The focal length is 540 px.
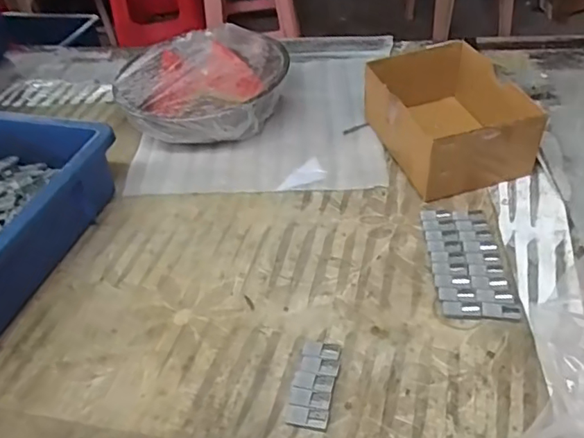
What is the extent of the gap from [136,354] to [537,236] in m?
0.361

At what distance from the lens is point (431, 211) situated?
523 millimetres

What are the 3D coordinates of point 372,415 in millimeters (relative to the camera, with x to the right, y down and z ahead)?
(56, 137, 379)

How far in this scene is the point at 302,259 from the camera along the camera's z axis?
49.7 centimetres

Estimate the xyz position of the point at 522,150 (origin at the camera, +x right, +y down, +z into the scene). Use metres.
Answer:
(0.218, -0.065, 0.513)

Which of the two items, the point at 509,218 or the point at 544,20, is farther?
the point at 544,20

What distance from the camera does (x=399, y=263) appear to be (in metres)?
0.480

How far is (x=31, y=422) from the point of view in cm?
41.0

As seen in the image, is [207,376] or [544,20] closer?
[207,376]

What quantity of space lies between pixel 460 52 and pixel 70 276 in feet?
1.570

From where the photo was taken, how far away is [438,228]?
0.501m

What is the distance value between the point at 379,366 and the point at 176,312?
0.589 feet

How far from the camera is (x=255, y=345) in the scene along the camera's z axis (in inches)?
17.09

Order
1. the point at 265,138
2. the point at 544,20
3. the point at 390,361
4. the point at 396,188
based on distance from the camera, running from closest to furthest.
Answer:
the point at 390,361
the point at 396,188
the point at 265,138
the point at 544,20

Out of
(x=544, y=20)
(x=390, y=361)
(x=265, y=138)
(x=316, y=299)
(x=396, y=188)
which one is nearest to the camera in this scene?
(x=390, y=361)

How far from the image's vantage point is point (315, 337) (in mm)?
430

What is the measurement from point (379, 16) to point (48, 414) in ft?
8.235

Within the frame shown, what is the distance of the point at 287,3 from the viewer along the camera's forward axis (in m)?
2.138

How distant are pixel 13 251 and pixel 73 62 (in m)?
0.476

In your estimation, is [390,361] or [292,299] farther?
[292,299]

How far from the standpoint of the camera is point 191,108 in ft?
1.976

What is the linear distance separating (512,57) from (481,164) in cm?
27.9

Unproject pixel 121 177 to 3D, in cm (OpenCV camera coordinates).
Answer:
(-19.5, -4.7, 62.0)
